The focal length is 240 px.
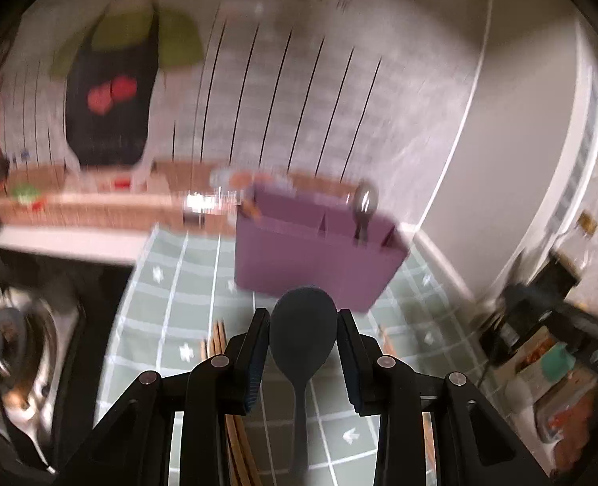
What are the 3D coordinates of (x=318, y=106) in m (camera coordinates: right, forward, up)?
(0.024, 0.279, 0.176)

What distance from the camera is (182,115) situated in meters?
0.253

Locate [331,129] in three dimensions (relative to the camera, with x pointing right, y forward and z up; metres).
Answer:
(0.044, 0.302, 0.152)

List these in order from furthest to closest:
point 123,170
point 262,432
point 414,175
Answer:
1. point 414,175
2. point 123,170
3. point 262,432

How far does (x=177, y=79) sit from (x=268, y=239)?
231 millimetres

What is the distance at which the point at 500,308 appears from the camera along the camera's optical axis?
284mm

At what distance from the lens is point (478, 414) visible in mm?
43

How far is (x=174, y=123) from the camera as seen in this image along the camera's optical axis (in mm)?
257

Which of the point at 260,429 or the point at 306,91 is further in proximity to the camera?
the point at 306,91

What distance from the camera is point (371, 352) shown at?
81 mm

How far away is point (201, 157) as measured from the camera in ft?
0.960

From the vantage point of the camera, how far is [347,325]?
0.326 ft

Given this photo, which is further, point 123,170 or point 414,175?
point 414,175

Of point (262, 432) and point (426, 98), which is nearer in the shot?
point (262, 432)

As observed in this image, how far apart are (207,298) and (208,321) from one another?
3.3 centimetres

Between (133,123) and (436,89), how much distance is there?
0.432 metres

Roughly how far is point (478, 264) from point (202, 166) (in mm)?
415

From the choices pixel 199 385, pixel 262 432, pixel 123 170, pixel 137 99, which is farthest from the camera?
pixel 123 170

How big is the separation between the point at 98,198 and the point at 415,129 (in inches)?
19.51

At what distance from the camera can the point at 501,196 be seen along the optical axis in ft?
0.822

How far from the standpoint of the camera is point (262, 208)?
0.299 m

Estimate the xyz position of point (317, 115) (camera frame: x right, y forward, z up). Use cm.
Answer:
(2.3, 28.7, 16.6)

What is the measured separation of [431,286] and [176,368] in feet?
1.193
